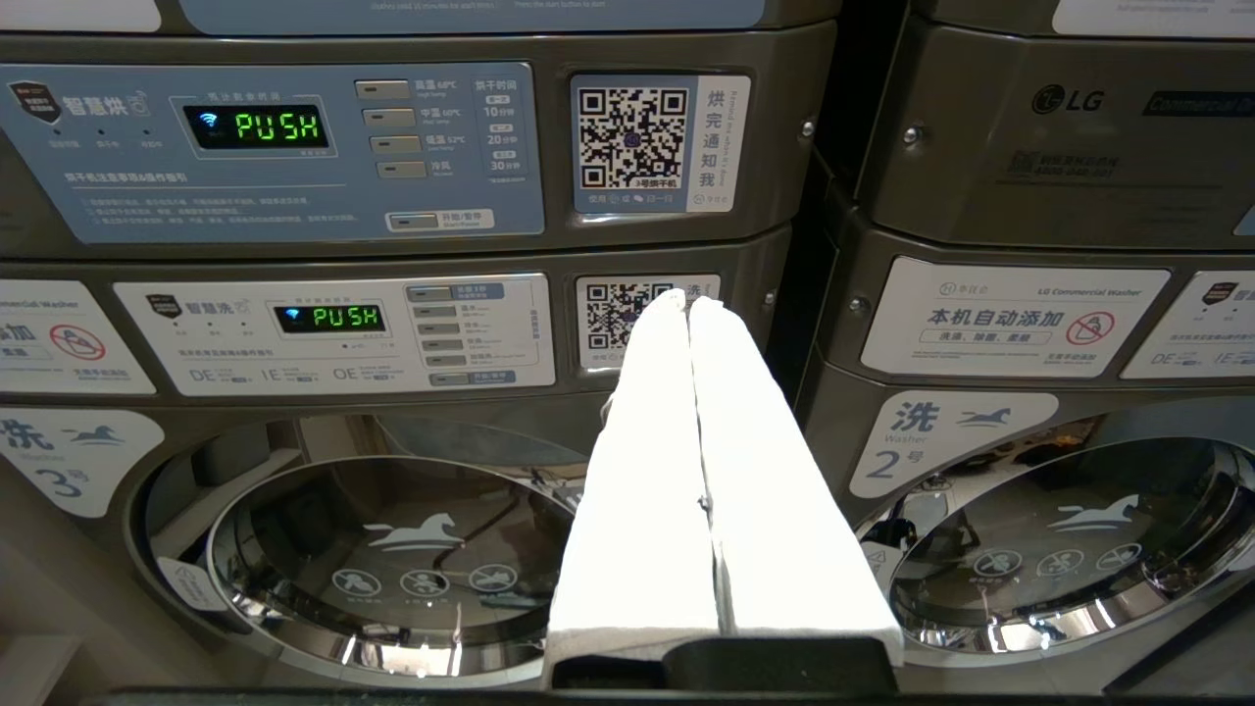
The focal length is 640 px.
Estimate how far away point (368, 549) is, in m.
0.672
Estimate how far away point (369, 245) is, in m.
0.399
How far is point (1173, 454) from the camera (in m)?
0.626
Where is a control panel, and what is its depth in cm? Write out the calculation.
Pixel: (333, 327)
Edges: (148, 340), (550, 331)
Span in the image = √((550 − 148)² + (340 − 331)²) = 402 px
Actual span ≈ 28.2 cm
Distance from the camera = focal length × actual span ÷ span in the image = 640 × 28.2 ÷ 402 = 44.9 cm
